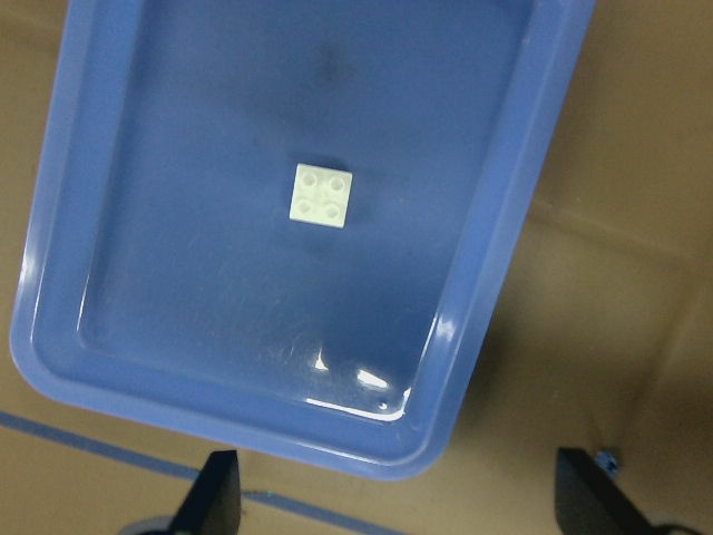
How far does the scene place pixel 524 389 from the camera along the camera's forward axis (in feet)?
1.135

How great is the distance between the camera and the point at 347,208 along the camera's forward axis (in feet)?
1.060

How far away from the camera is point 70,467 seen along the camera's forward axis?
351mm

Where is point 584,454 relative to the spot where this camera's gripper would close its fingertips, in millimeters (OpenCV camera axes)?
(48, -8, -21)

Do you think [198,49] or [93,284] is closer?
[198,49]

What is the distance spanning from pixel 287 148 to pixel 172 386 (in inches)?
6.50

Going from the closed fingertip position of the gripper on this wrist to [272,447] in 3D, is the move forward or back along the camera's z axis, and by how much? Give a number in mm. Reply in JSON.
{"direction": "forward", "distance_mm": 153}

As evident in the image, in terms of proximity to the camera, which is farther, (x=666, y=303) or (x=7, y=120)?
(x=666, y=303)

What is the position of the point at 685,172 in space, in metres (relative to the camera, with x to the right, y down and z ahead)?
(0.205, -0.061, 0.323)

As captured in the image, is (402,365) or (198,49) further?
(402,365)

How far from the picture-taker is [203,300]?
0.331 meters

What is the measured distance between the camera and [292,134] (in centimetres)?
31.5

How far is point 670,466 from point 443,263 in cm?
21.6

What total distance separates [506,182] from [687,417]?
213 mm

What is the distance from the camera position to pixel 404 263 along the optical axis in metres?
0.330

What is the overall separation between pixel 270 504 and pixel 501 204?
0.254m

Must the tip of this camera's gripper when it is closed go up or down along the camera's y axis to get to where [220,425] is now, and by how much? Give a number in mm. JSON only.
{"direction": "down", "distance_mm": 36}

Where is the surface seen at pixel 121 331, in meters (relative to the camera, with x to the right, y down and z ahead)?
(-0.153, 0.040, 0.334)

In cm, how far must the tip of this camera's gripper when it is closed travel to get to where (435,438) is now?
16.6

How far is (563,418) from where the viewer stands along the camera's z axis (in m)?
0.350

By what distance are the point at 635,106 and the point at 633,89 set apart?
0.033 feet

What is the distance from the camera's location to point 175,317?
1.092ft

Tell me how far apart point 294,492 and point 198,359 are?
4.48 inches

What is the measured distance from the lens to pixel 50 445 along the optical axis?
0.348m

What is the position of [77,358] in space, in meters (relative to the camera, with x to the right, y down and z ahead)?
(-0.175, 0.055, 0.321)
